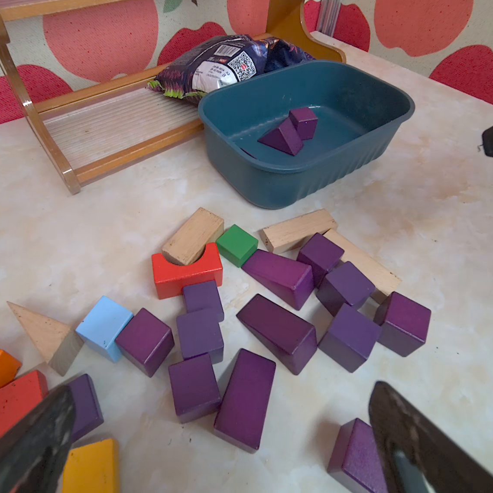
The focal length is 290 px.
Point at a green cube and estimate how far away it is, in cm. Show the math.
Location: (236, 243)
Opposite edges: (222, 234), (251, 256)
Apparent span = √((251 - 222)² + (256 - 234)²) = 36 px
Actual span ≈ 3.3 cm
Distance from the camera = focal length · actual span / apparent span = 290 · 3.3 / 36 = 26.6 cm
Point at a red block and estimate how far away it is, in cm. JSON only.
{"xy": [17, 398], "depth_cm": 19.4}
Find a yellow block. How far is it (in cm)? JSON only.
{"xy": [92, 468], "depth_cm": 17.1}
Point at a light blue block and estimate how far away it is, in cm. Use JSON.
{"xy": [106, 320], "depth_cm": 21.4}
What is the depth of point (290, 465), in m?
0.188
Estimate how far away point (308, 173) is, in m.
0.285
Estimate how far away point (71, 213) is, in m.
0.318
